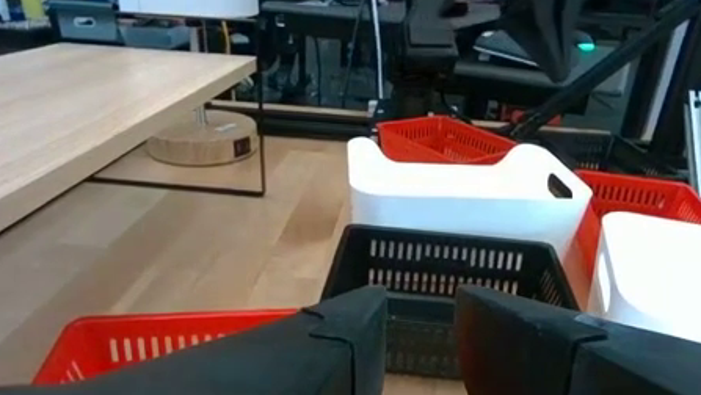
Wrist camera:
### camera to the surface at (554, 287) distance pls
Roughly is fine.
36 centimetres

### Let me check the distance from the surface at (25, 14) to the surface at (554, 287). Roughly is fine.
279 centimetres

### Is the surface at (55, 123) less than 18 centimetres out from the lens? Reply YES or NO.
NO

